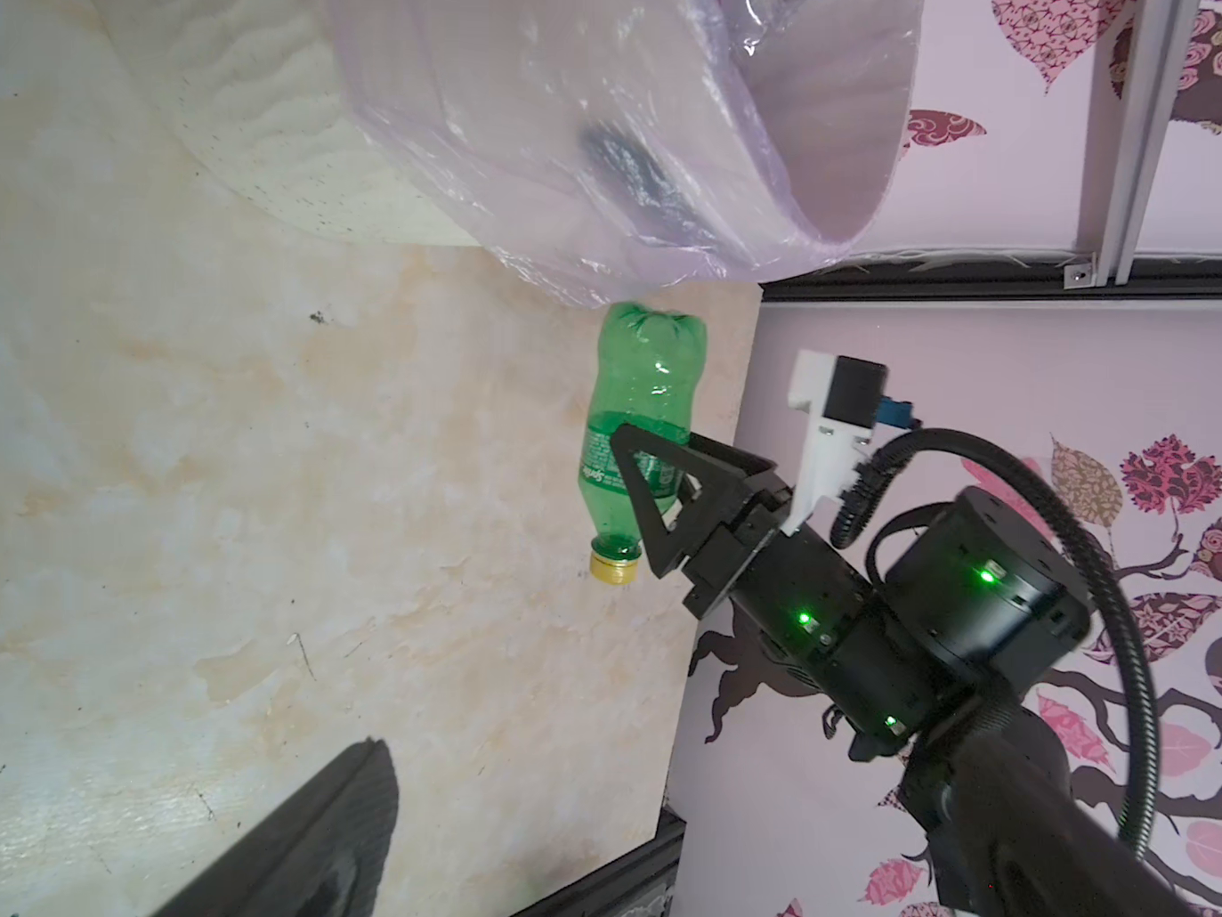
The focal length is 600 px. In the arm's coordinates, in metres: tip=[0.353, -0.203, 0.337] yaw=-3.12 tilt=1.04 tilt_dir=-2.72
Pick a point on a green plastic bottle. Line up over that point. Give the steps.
Green plastic bottle: pixel (651, 343)
Spot straight below the gripper: (46, 508)
Error right in the image ≈ 0.201 m
Error up in the image ≈ 0.069 m
Image right, in the arm's axes = (cos(yaw), sin(yaw)) = (cos(-3.12), sin(-3.12)) = (-1.000, -0.022)
Image up, in the arm's axes = (-sin(yaw), cos(yaw)) = (0.022, -1.000)
Move = error right · image right + error up · image up = 0.201 · (-1.000, -0.022) + 0.069 · (0.022, -1.000) = (-0.199, -0.073) m
New position = tip + move = (0.353, -0.203) + (-0.199, -0.073) = (0.154, -0.276) m
Length of the move = √((-0.199)² + (-0.073)²) = 0.212 m
Lined up before the move (within 0.02 m)? 0.212 ≥ 0.02, so no
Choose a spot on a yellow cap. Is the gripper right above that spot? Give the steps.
Yellow cap: pixel (615, 573)
Spot straight below the gripper: (46, 508)
Error right in the image ≈ 0.204 m
Error up in the image ≈ -0.059 m
Image right, in the arm's axes = (cos(yaw), sin(yaw)) = (cos(-3.12), sin(-3.12)) = (-1.000, -0.022)
Image up, in the arm's axes = (-sin(yaw), cos(yaw)) = (0.022, -1.000)
Move = error right · image right + error up · image up = 0.204 · (-1.000, -0.022) + (-0.059) · (0.022, -1.000) = (-0.205, 0.055) m
New position = tip + move = (0.353, -0.203) + (-0.205, 0.055) = (0.148, -0.148) m
Length of the move = √((-0.205)² + 0.055²) = 0.212 m
Lined up (within 0.02 m)? 0.212 ≥ 0.02, so no
